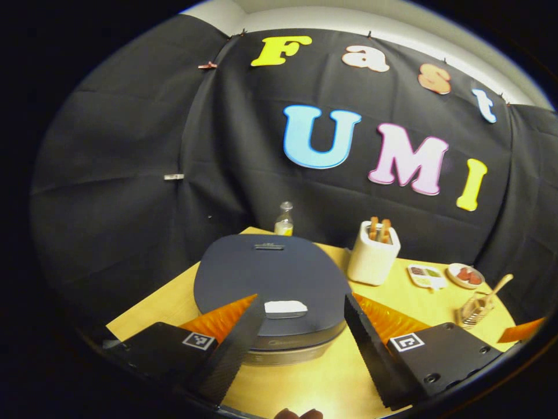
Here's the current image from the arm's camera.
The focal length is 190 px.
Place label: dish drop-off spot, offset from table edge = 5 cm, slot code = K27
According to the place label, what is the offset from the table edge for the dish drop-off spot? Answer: The offset from the table edge is 5 cm.
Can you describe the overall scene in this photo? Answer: A gripper with two orange-lined fingers reaches over a light wooden table in front of black cloth hung as a backdrop. On the table are a dark, rounded-lid appliance, a bottle, a white container with brown pieces sticking out of the top, and some small dishes. Colourful cut-out letters reading "Fast UMI" are fixed to the cloth.
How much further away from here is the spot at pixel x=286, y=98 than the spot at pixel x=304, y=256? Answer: Just about 0.407 m.
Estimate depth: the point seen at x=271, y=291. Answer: Roughly 0.211 m.
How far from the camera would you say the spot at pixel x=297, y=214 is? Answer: The camera is 0.834 m from the spot at pixel x=297, y=214.
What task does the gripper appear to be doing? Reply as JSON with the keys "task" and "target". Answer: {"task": "approaching an appliance, possibly to open or handle it", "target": "dark appliance with a rounded lid"}
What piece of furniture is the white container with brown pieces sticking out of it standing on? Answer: It is standing on the light wooden table.
